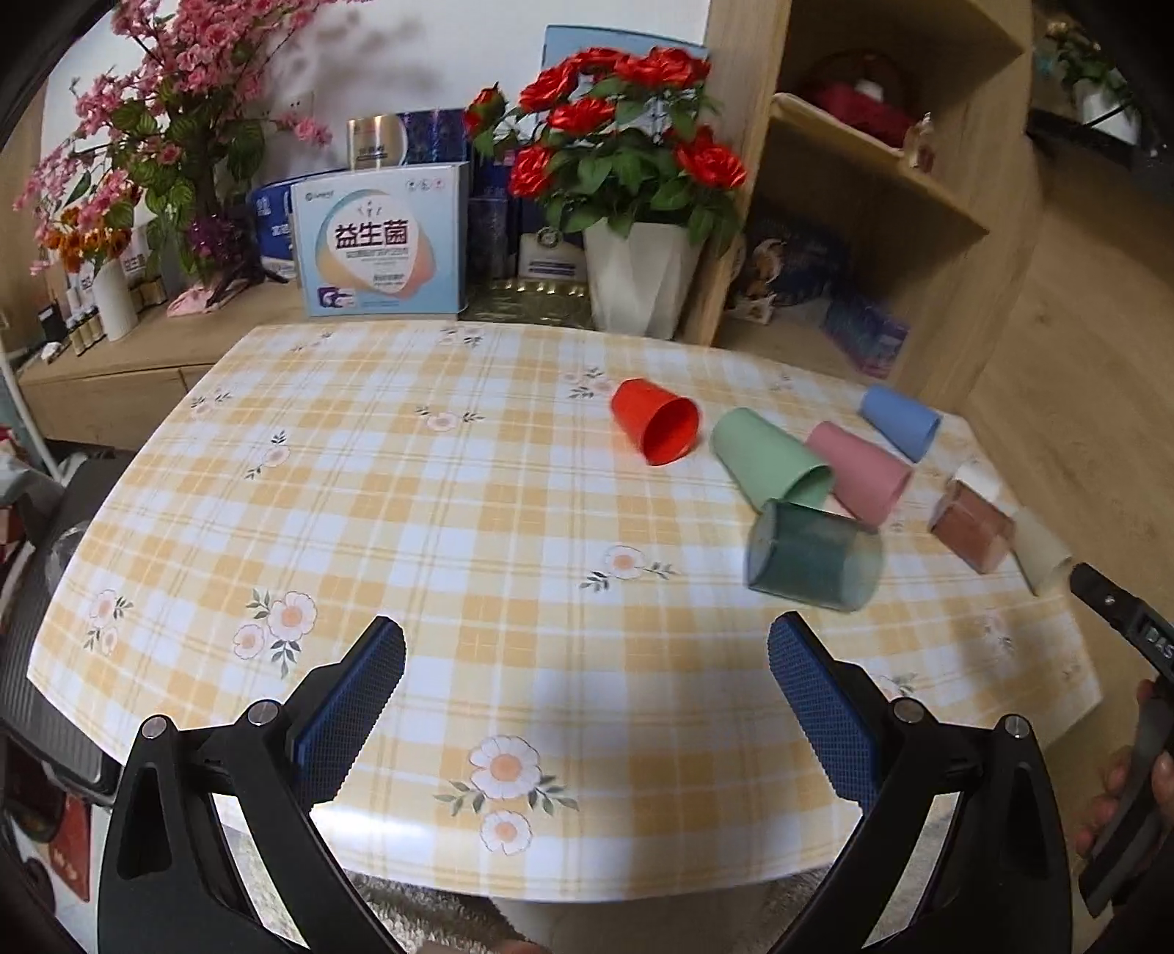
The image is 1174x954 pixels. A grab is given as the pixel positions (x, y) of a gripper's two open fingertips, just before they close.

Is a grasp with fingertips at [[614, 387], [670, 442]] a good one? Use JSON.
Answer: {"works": true}

